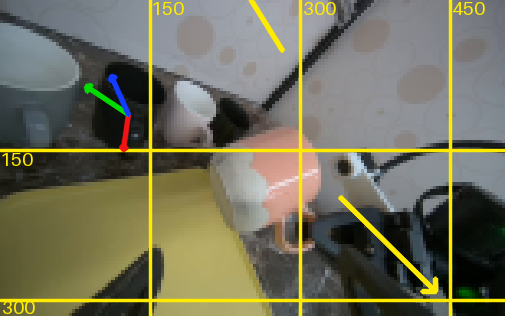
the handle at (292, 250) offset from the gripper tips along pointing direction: 5.4 cm
